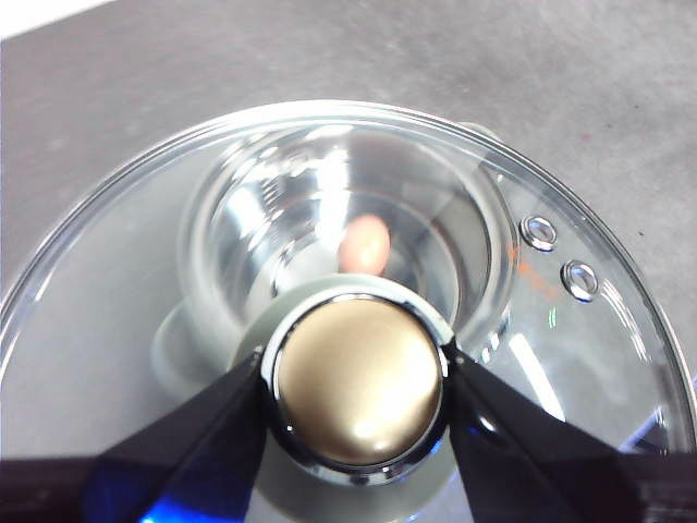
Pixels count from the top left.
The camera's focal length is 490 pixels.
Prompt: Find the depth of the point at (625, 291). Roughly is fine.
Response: 194 millimetres

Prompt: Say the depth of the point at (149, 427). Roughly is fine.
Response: 89 millimetres

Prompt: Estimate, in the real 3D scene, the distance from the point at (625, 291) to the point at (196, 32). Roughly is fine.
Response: 626 millimetres

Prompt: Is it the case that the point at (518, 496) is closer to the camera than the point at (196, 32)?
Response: Yes

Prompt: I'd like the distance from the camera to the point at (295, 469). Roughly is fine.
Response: 120 millimetres

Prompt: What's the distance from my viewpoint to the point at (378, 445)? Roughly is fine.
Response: 103 millimetres

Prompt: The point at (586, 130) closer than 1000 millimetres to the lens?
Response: Yes

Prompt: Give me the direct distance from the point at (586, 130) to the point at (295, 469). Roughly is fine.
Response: 592 millimetres

